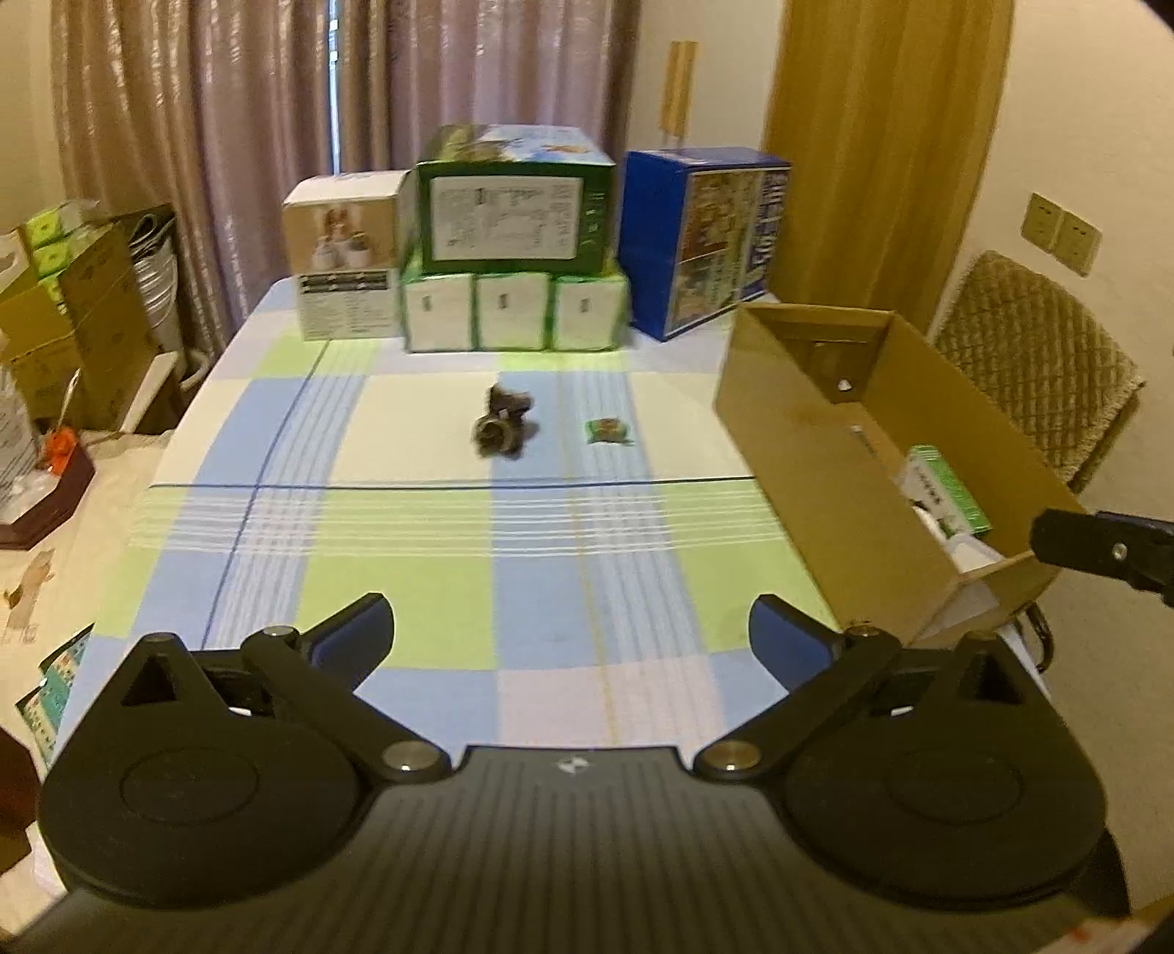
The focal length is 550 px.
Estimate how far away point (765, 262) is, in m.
0.76
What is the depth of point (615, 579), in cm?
40.8
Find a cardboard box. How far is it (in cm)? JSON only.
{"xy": [862, 359], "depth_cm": 56.3}
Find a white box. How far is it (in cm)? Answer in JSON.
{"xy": [511, 303], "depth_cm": 58.6}
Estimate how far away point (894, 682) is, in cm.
7.7
